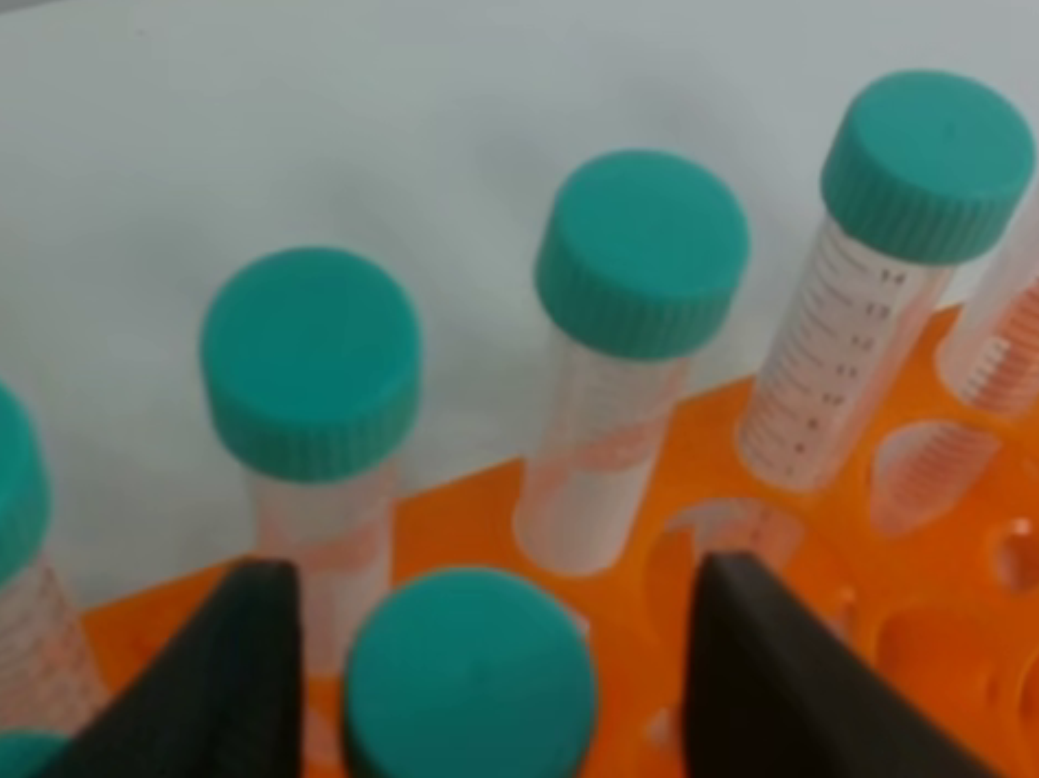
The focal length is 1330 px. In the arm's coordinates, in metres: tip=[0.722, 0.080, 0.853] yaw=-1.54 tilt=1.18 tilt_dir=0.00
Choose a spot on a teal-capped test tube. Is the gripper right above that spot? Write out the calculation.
Teal-capped test tube: at (470, 693)
Going straight down, the gripper lands at: (498, 654)
Gap right in the image ≈ -0.004 m
Gap up in the image ≈ -0.014 m
Image right, in the arm's axes = (cos(yaw), sin(yaw)) = (cos(-1.54), sin(-1.54)) = (0.031, -1.000)
Image up, in the arm's axes = (-sin(yaw), cos(yaw)) = (1.000, 0.031)
Move = gap right × image right + gap up × image up = -0.004 × (0.031, -1.000) + (-0.014) × (1.000, 0.031) = (-0.014, 0.004) m
New position = tip + move = (0.722, 0.080) + (-0.014, 0.004) = (0.708, 0.084) m
Distance to move = √((-0.014)² + 0.004²) = 0.015 m
Lined up (within 0.02 m)? 0.015 < 0.02, so yes
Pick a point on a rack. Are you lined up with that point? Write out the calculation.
Rack: at (978, 630)
Going straight down, the gripper lands at: (498, 654)
Gap right in the image ≈ 0.079 m
Gap up in the image ≈ 0.043 m
Image right, in the arm's axes = (cos(yaw), sin(yaw)) = (cos(-1.54), sin(-1.54)) = (0.031, -1.000)
Image up, in the arm's axes = (-sin(yaw), cos(yaw)) = (1.000, 0.031)
Move = gap right × image right + gap up × image up = 0.079 × (0.031, -1.000) + 0.043 × (1.000, 0.031) = (0.045, -0.078) m
New position = tip + move = (0.722, 0.080) + (0.045, -0.078) = (0.767, 0.002) m
Distance to move = √(0.045² + (-0.078)²) = 0.090 m
Lined up (within 0.02 m)? 0.090 ≥ 0.02, so no
